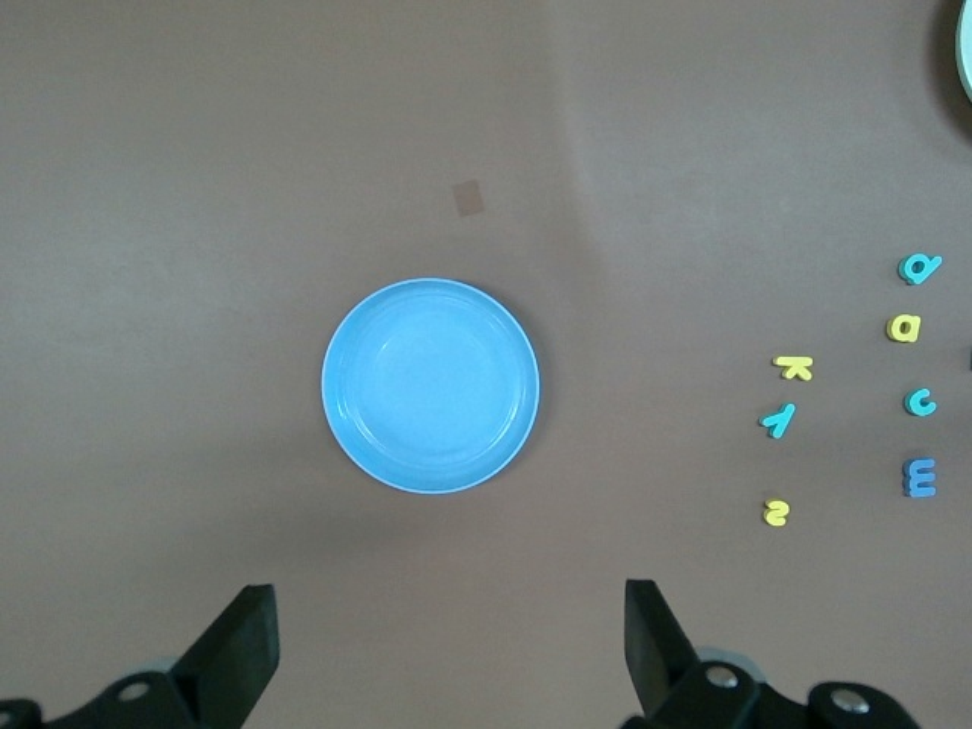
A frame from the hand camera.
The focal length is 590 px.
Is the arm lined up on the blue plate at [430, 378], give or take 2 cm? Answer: No
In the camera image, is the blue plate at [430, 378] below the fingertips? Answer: No
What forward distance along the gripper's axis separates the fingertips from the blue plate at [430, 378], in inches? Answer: 15.4 in
